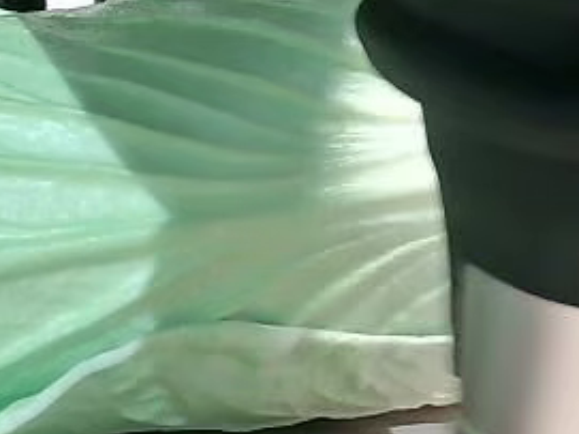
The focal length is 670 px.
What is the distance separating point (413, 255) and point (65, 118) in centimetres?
5.2

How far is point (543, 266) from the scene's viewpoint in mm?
72

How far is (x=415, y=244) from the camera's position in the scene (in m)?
0.10

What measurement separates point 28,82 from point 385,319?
0.06 m

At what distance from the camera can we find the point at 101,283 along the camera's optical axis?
8.6 centimetres

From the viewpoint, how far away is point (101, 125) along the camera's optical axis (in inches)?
3.50

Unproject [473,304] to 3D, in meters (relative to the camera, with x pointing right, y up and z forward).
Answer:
(0.020, -0.010, 0.080)

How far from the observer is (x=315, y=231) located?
94 millimetres

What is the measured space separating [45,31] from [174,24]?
1.8 centimetres

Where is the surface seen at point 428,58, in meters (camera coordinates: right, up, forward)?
(0.012, 0.014, 0.063)

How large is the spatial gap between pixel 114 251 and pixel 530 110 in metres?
0.05

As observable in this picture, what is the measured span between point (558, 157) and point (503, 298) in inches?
0.78

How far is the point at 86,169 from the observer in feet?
0.29

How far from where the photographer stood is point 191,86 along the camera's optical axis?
0.09 metres

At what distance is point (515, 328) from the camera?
0.08m

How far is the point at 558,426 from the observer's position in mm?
82

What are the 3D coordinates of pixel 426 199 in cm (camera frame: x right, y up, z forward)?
(1.8, 0.2, 9.8)
